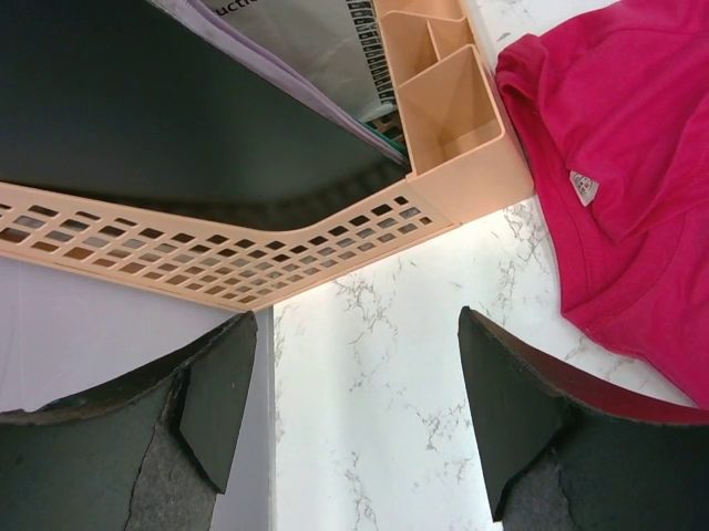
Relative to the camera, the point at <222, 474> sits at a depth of 112 millimetres.
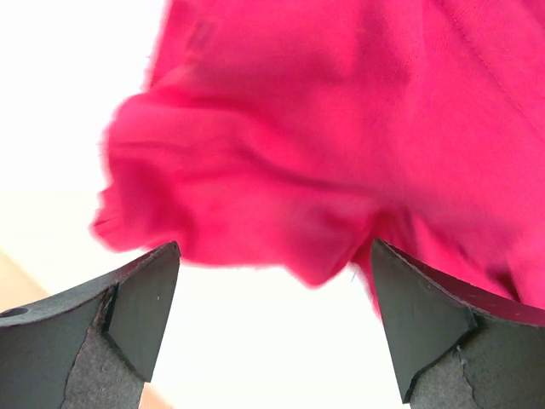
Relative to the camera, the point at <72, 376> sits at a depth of 72 millimetres.
